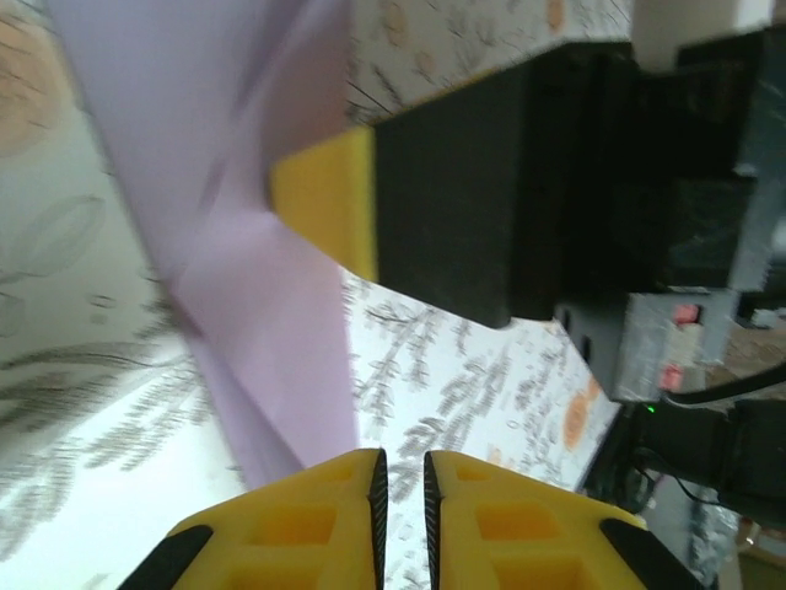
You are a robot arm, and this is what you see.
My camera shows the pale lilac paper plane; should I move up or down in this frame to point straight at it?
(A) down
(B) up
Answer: (B)
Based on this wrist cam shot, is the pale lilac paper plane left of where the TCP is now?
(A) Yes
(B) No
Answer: (A)
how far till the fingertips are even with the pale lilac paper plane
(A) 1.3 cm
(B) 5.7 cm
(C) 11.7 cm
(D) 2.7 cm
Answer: (B)
